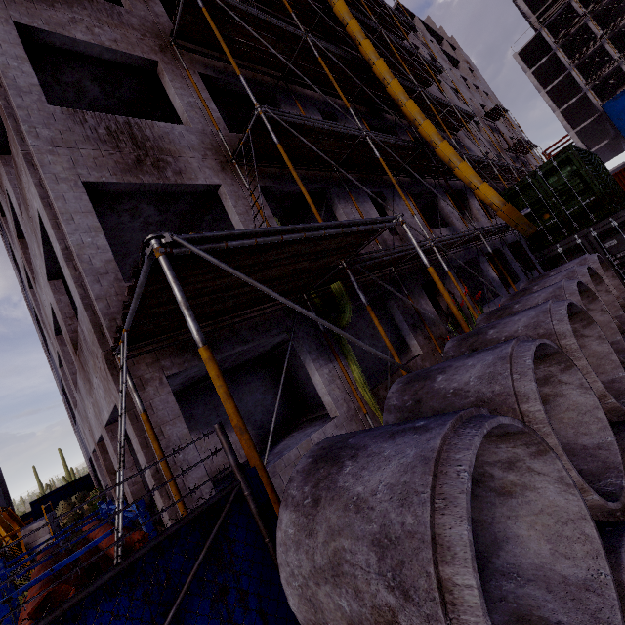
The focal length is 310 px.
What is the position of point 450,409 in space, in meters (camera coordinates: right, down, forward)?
(1.03, 0.72, 2.33)

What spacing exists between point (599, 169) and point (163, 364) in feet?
53.2

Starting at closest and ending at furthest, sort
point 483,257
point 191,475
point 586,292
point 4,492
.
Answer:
point 586,292
point 191,475
point 483,257
point 4,492

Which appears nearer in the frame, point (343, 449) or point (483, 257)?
point (343, 449)

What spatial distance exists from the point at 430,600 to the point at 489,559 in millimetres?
1214

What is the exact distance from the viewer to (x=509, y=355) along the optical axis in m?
2.19

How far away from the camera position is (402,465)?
4.65ft

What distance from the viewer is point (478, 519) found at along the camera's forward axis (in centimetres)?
205

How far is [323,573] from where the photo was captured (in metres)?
1.52

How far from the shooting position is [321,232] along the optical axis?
388 cm

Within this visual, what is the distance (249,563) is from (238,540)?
6.1 inches

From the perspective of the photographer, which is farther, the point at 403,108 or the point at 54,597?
the point at 403,108

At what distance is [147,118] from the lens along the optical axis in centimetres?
1015

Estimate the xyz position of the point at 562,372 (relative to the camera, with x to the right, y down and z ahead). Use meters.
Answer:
(2.10, 0.50, 2.62)

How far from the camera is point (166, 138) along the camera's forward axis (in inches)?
291

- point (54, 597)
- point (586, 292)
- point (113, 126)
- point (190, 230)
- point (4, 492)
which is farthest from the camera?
point (4, 492)

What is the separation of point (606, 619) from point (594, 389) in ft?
5.77

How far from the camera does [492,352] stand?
2.37 meters

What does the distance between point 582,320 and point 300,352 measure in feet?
16.7

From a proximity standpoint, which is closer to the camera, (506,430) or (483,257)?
(506,430)

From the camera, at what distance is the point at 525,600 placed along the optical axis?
1681mm

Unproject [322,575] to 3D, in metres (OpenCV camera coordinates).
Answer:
(0.05, 1.29, 1.53)

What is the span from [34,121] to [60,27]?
310cm
